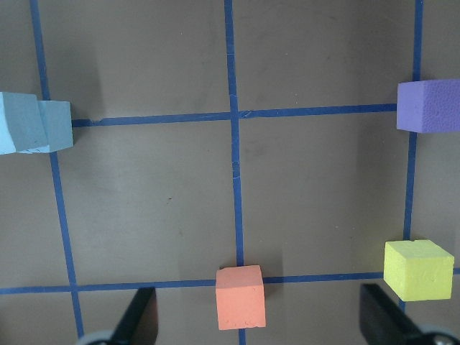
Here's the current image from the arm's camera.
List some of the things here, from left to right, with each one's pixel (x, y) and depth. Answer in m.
- light blue foam block: [21, 128], 0.347 m
- light blue foam block: [55, 116], 0.402 m
- orange foam block: [239, 290], 0.424 m
- yellow foam block: [417, 269], 0.419 m
- purple foam block: [425, 106], 0.377 m

